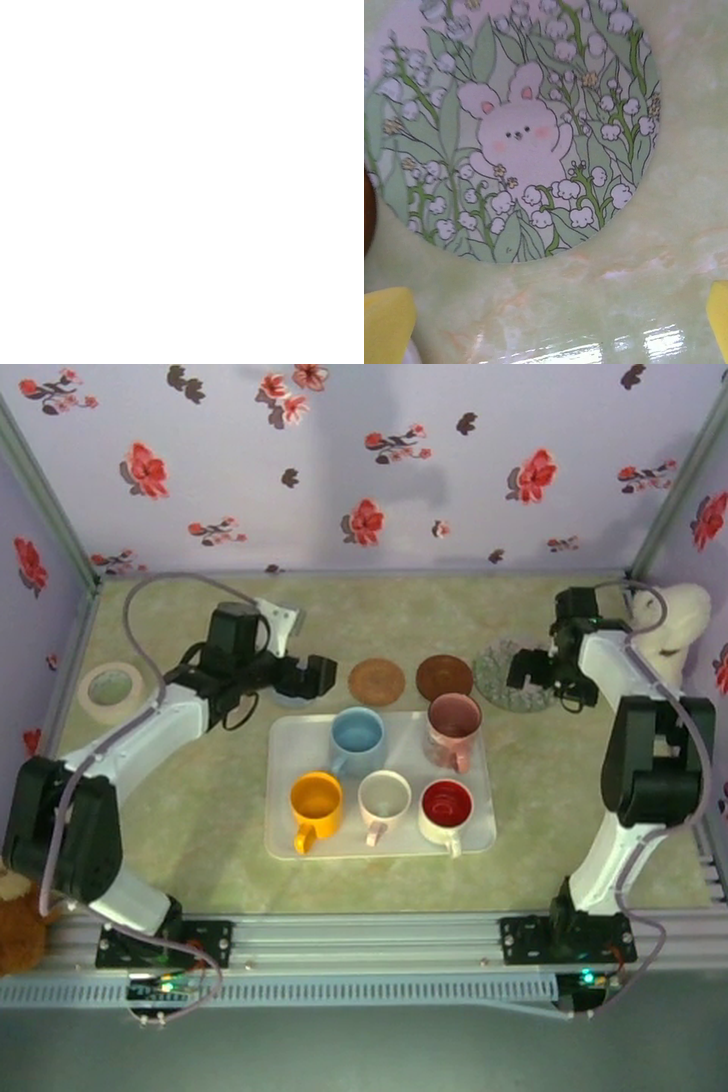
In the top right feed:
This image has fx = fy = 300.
Q1. Left/right offset of the round bunny-printed coaster @ (x=509, y=129) with respect to the end effector?
A1. left: 2.9 cm

Q2. vertical offset of the round bunny-printed coaster @ (x=509, y=129) from the tool axis in the gripper's frame?
A2. up: 2.8 cm

Q3. how much further forward from fingertips to the round bunny-printed coaster @ (x=509, y=129)
A3. 10.1 cm

